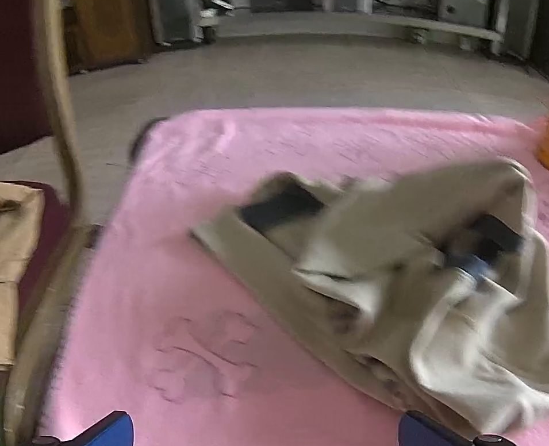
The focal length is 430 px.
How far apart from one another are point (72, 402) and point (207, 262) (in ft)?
0.569

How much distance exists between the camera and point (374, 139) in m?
0.570

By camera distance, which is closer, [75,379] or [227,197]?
[75,379]

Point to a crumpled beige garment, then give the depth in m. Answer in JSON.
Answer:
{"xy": [415, 288], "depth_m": 0.312}

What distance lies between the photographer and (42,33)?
396 mm

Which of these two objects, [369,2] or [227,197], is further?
[369,2]

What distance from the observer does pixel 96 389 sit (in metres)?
0.294

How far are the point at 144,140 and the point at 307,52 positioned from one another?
70.38 inches

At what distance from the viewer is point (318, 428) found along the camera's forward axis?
26.7 centimetres

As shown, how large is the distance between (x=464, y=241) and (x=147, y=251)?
0.957 feet

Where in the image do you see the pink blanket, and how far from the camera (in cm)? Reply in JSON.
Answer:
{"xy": [244, 356], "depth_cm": 31.4}

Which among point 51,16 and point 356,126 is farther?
point 356,126

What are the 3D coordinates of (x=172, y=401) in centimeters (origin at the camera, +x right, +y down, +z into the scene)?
(-7.5, 12.8, 28.6)

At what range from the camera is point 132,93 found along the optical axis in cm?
191.3

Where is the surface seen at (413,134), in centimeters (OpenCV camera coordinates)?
(19.6, -13.2, 58.3)

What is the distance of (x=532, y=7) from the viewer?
191.0cm

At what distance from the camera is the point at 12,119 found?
1.407ft

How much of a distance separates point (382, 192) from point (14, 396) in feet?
1.190

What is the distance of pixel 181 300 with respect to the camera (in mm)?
359
